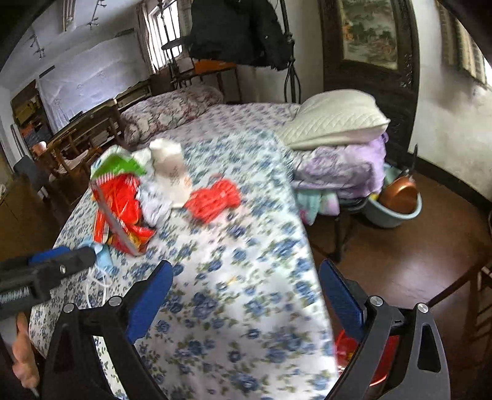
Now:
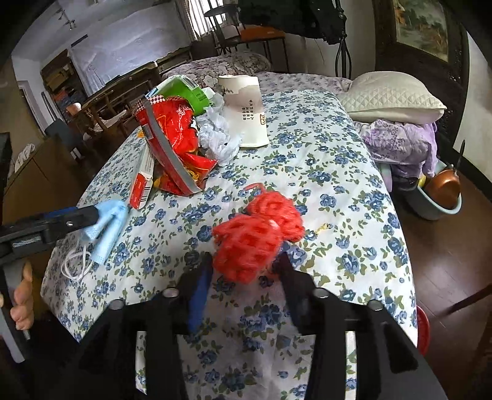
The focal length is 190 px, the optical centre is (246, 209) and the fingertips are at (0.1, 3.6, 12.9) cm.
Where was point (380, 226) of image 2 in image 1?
[287, 272]
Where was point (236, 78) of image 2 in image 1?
[161, 149]
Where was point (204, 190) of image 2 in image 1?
[145, 251]
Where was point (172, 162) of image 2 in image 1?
[118, 232]
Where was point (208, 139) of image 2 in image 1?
[143, 208]
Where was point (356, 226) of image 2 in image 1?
[263, 275]
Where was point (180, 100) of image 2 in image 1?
[118, 173]
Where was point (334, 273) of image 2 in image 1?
[241, 317]
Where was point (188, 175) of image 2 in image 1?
[132, 242]
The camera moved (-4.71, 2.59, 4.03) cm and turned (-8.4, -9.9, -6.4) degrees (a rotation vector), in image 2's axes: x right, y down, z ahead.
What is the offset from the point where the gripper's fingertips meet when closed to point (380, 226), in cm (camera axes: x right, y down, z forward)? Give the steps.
Match in image 1: (287, 272)
Lens distortion: too large to triangulate
Depth ≈ 12.6 cm
Right of the camera ≈ 10.9 cm
Down from the camera ≈ 1.3 cm
From the fingertips = (right, down, depth) - fingertips = (10.9, 1.3, 12.6) - (0.1, 3.6, 12.9) = (10.8, -2.3, -0.3) cm
Between the fingers? no
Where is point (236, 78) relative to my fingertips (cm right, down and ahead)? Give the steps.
Match in image 1: (161, 149)
Lens distortion: too large to triangulate
Depth ≈ 16.8 cm
Right of the camera ≈ -1.1 cm
Down from the camera ≈ -14.1 cm
From the fingertips = (right, down, depth) - fingertips = (-1.1, -14.1, 16.8) - (0.1, 3.6, 12.9) = (-1.2, -17.7, 3.9) cm
Between the fingers? no
